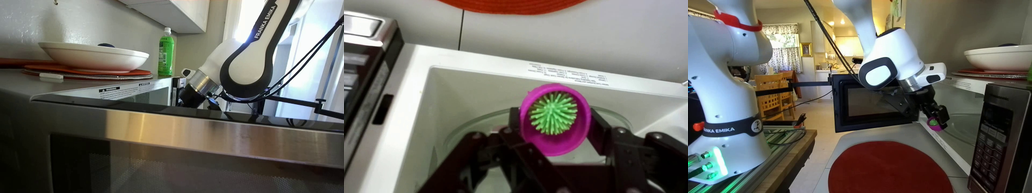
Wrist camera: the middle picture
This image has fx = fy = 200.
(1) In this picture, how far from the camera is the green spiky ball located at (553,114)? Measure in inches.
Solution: I'd say 6.2 inches.
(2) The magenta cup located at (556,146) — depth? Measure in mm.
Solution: The depth is 167 millimeters.
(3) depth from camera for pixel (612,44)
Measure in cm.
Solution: Somewhere near 28.5 centimeters.
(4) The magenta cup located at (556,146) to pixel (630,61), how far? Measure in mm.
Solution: About 230 millimeters, straight-line.
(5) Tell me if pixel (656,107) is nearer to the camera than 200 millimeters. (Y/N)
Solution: N
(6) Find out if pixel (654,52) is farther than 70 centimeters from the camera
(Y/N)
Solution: N
